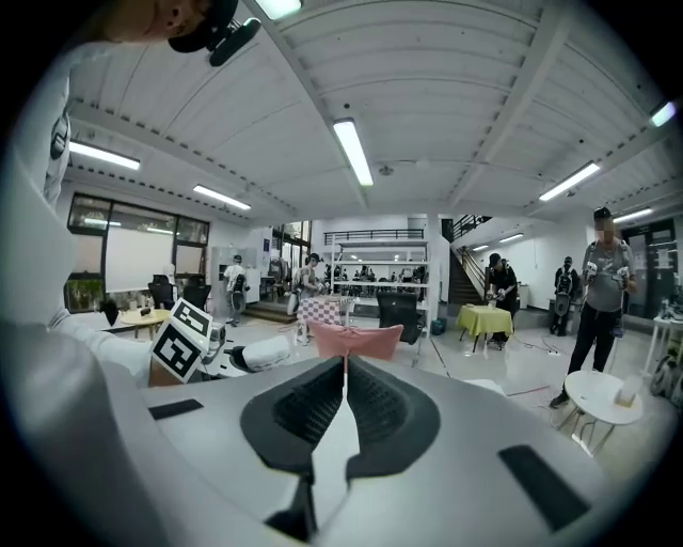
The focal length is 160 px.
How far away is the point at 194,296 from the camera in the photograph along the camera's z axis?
2.144m

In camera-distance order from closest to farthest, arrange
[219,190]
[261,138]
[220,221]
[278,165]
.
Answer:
[261,138]
[278,165]
[219,190]
[220,221]

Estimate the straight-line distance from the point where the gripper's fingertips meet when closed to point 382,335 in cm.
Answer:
94.6

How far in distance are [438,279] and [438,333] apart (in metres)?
1.213

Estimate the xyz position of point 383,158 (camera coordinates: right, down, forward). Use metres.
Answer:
(0.659, -1.928, 2.289)

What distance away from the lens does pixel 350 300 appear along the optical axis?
129.47 inches

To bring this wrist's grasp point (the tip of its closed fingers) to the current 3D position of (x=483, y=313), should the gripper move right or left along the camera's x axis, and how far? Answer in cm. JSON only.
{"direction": "right", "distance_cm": 228.0}

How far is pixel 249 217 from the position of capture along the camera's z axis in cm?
488.8

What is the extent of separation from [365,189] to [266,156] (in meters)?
2.135

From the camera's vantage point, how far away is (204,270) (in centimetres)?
414.6

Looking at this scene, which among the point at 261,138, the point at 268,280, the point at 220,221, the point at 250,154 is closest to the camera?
the point at 261,138

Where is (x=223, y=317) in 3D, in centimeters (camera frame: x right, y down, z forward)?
(-337.8, 119.1, 386.7)

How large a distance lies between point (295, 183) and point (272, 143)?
46.55 inches

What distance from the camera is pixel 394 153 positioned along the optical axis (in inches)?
83.66

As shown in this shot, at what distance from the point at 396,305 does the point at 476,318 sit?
1564 millimetres

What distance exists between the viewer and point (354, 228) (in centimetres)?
559.0

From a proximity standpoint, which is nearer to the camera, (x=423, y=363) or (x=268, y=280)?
(x=423, y=363)

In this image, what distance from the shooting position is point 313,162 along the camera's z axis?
8.064 ft

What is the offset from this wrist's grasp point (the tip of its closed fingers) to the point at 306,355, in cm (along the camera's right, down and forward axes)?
(-58.8, 123.6, 232.2)

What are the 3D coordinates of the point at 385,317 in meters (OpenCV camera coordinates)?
(0.554, 0.557, 2.053)

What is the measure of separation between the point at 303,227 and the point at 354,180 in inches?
128.88

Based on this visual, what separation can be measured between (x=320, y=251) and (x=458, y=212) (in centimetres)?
434.3

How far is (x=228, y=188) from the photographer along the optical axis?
3.039 m

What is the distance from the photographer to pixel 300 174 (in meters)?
2.817

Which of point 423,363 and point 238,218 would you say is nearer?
point 423,363

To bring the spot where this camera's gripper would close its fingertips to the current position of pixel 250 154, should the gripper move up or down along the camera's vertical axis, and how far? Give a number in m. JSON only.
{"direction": "up", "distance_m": 2.060}

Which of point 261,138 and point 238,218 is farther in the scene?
point 238,218
